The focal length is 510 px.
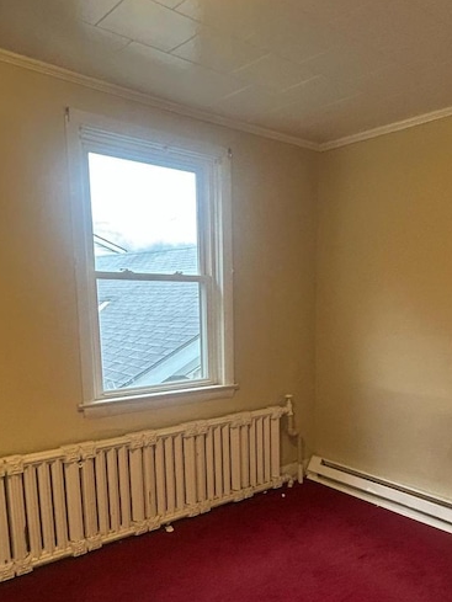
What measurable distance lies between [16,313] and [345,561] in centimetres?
217

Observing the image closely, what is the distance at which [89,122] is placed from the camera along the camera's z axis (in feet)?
9.71

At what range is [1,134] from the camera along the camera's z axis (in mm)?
2717

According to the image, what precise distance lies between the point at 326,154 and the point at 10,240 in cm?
229

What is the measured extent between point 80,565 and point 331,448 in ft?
6.58

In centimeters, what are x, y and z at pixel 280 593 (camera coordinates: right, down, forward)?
(26, 144, 229)

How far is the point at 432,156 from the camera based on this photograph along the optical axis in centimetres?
316

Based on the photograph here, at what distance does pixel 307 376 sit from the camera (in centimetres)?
391

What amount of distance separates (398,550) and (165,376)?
1778 millimetres

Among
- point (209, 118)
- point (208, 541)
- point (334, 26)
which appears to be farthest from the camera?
point (209, 118)

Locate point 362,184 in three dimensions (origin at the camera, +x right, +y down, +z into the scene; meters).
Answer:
(0.96, -0.79, 3.61)

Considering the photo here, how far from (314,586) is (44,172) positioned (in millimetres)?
2491

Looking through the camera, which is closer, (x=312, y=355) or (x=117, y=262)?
(x=117, y=262)

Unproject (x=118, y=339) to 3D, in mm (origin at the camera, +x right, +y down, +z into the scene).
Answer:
(-620, 245, 3100)

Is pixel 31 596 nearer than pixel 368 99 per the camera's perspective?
Yes

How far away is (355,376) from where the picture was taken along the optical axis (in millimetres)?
3630

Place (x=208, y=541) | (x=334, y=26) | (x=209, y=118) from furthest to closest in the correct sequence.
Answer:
(x=209, y=118), (x=208, y=541), (x=334, y=26)

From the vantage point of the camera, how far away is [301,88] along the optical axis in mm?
2907

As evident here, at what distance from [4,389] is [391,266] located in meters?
2.44

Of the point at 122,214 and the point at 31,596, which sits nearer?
the point at 31,596

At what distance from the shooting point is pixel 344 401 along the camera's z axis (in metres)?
3.71

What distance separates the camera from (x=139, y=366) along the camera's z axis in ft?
10.4

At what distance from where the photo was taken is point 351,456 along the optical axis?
11.9 ft
